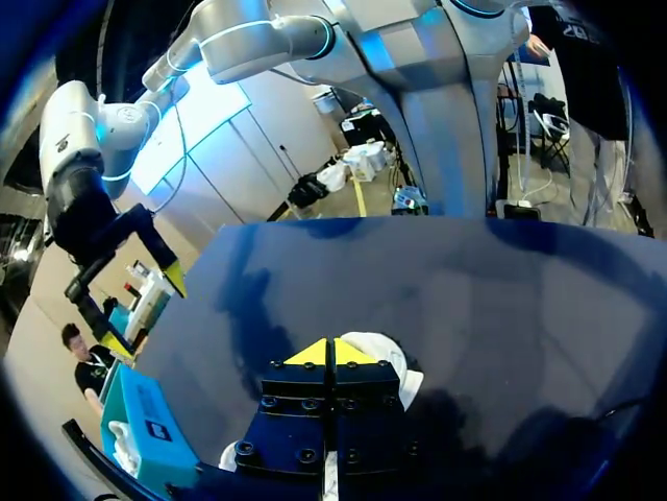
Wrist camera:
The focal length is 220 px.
### How do point (288,92) and point (196,110) compare, which is closer to the camera?
A) point (196,110)
B) point (288,92)
A)

### How do point (251,205) and point (291,279) compare, which is closer to the camera?
A) point (291,279)
B) point (251,205)
A)

### How do point (277,320) and point (216,121) compare, which is closer to the camera?
A) point (277,320)
B) point (216,121)
A)

### What is the distance between the camera and point (269,216)?
A) 237.4 cm
B) 376.2 cm
A)

